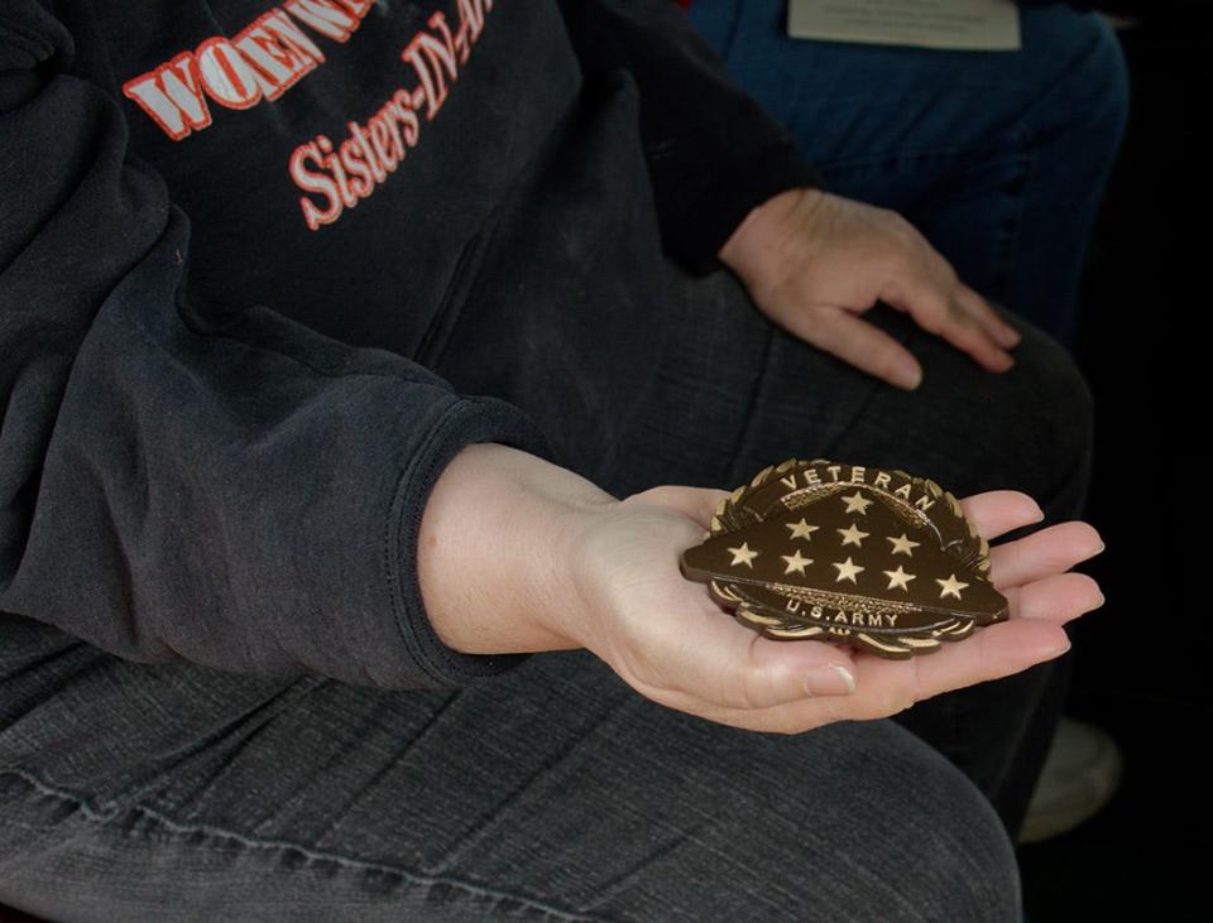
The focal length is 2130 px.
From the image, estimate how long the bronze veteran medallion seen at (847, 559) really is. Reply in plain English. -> About 9.6 cm, I think.
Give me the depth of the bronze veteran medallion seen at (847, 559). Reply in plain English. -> It's roughly 62.5 cm from the lens.
